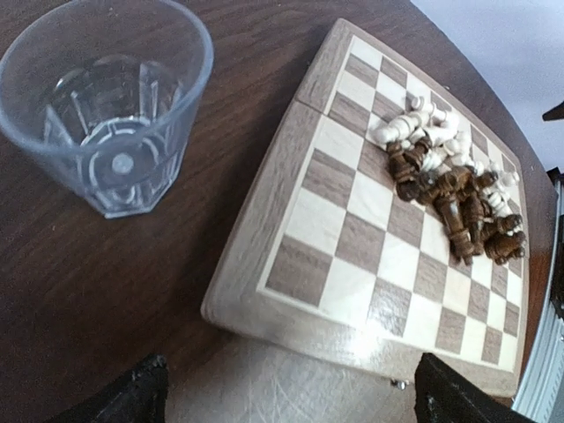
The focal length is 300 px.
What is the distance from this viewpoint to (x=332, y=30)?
9.06 inches

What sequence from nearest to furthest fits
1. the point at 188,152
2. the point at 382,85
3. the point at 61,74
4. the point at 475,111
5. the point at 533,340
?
the point at 61,74 → the point at 188,152 → the point at 382,85 → the point at 533,340 → the point at 475,111

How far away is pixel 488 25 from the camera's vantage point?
0.363m

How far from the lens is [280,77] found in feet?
0.720

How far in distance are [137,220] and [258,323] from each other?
8.7cm

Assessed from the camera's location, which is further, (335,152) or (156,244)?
(335,152)

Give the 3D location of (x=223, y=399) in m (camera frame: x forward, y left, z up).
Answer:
(0.138, 0.036, -0.097)

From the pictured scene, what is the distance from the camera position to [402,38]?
0.325 metres

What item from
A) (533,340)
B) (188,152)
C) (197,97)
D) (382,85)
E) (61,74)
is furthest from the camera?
(533,340)

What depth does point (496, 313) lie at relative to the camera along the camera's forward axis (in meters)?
0.203

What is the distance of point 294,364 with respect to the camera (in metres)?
0.159

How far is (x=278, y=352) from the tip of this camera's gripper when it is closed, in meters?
0.069

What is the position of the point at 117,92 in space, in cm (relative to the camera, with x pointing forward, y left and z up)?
(13.8, 9.7, 7.2)

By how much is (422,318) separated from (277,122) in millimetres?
166

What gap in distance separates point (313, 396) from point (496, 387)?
0.167 m

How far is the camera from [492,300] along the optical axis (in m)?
0.204

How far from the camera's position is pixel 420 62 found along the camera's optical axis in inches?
12.62

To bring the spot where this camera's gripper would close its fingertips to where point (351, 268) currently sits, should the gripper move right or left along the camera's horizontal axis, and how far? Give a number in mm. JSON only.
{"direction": "right", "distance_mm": 33}

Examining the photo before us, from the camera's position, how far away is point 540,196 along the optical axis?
363 millimetres

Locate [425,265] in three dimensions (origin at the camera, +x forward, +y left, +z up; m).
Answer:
(0.183, -0.090, -0.030)

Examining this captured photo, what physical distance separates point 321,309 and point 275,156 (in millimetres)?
87

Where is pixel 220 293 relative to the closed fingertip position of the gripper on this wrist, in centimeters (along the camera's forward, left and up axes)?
(4.0, 3.3, 1.9)

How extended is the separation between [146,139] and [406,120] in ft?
0.587

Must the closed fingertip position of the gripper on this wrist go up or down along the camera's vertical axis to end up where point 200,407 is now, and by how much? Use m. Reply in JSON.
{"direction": "down", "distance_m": 0.047}

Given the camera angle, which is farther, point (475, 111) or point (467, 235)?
point (475, 111)

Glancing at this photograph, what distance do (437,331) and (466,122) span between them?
221mm
